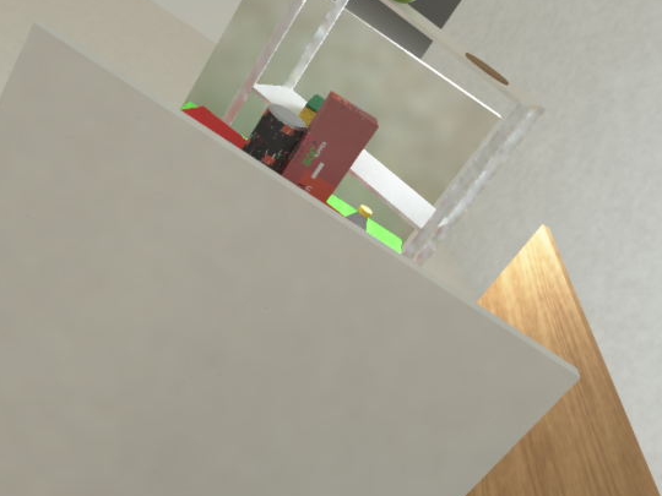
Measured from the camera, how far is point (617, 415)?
4.199ft

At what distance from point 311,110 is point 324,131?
8.22 inches

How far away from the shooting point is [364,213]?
172.2cm

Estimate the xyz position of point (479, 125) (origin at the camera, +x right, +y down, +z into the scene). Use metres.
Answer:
(0.389, -0.320, 1.992)

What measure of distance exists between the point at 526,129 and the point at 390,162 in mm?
684

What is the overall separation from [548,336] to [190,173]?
108.6 centimetres

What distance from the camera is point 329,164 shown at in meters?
1.275

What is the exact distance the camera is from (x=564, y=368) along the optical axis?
0.880 m

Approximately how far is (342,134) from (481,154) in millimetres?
238

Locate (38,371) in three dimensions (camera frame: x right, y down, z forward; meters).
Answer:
(-0.371, 0.157, 0.965)

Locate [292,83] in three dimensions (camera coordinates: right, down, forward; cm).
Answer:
(-8.1, -34.3, 159.0)

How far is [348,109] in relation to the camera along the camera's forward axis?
4.039 feet

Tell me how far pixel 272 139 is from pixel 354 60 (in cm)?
79.1

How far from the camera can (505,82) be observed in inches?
51.55

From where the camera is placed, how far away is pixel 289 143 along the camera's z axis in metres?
1.261

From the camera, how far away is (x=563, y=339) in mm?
1605

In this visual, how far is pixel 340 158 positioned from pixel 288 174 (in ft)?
0.298

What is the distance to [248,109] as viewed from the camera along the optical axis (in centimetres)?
204.4
